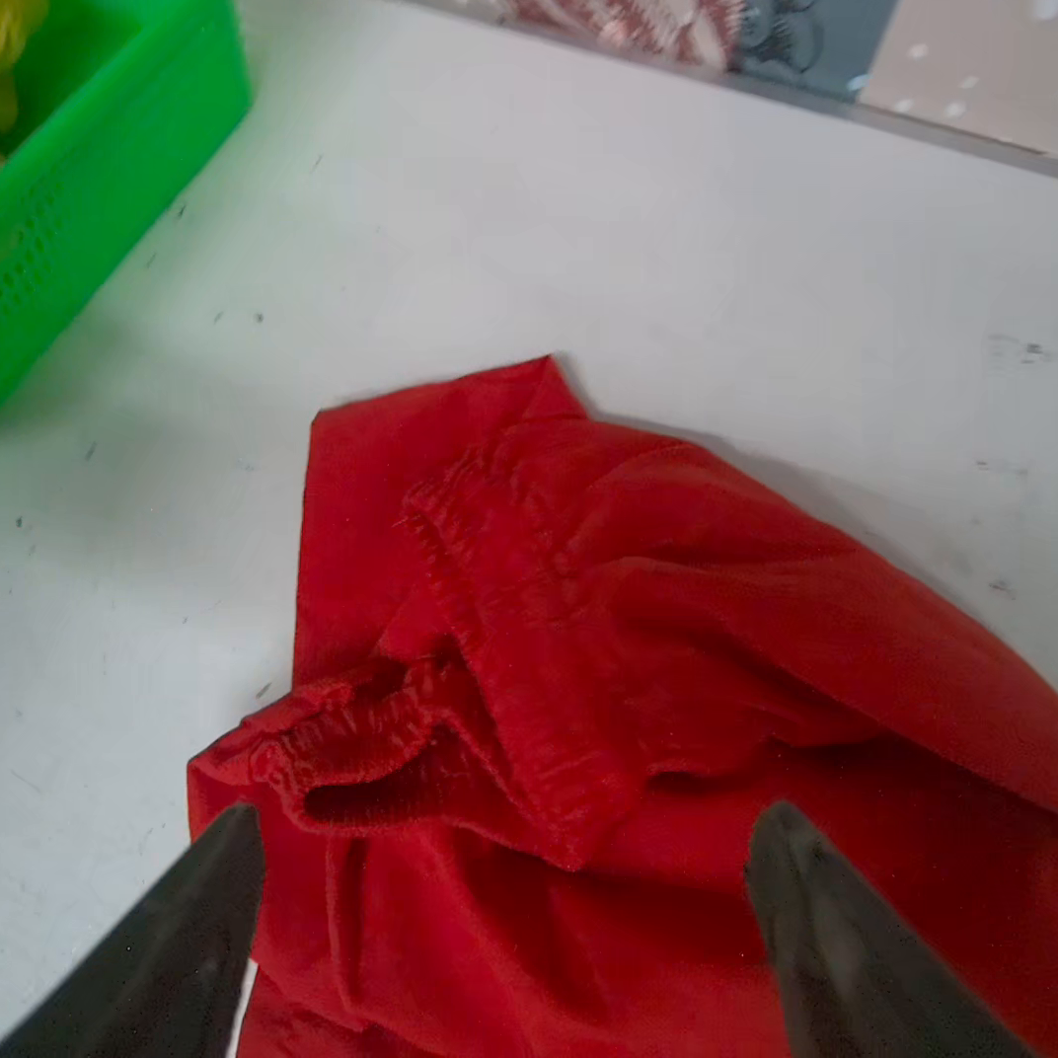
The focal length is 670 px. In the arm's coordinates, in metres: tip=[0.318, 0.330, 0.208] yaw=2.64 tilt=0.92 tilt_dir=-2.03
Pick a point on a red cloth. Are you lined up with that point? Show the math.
Red cloth: at (603, 652)
Going straight down, the gripper lands at: (530, 816)
Error right in the image ≈ 0.026 m
Error up in the image ≈ 0.045 m
Image right, in the arm's axes = (cos(yaw), sin(yaw)) = (cos(2.64), sin(2.64)) = (-0.877, 0.481)
Image up, in the arm's axes = (-sin(yaw), cos(yaw)) = (-0.481, -0.877)
Move = error right × image right + error up × image up = 0.026 × (-0.877, 0.481) + 0.045 × (-0.481, -0.877) = (-0.044, -0.027) m
Goal = tip + move = (0.318, 0.330) + (-0.044, -0.027) = (0.274, 0.303) m
Length of the move = √((-0.044)² + (-0.027)²) = 0.052 m
Lined up (within 0.02 m)? 0.052 ≥ 0.02, so no
